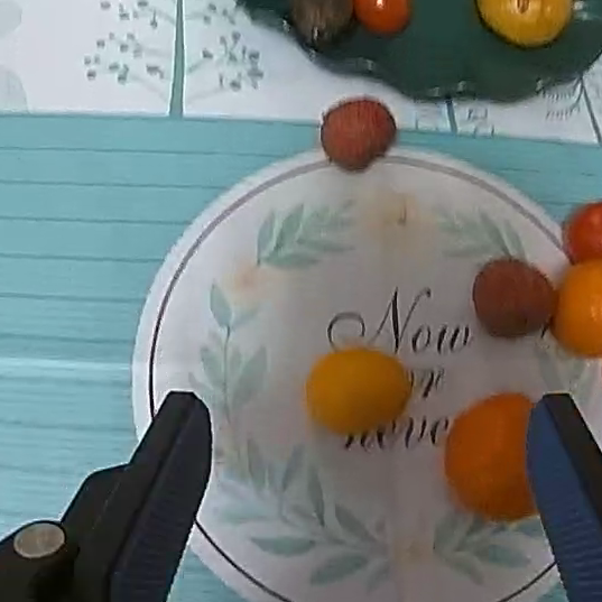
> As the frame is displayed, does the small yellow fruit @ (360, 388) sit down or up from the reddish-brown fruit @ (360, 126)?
down
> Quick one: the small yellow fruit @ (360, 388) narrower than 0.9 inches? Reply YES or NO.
NO
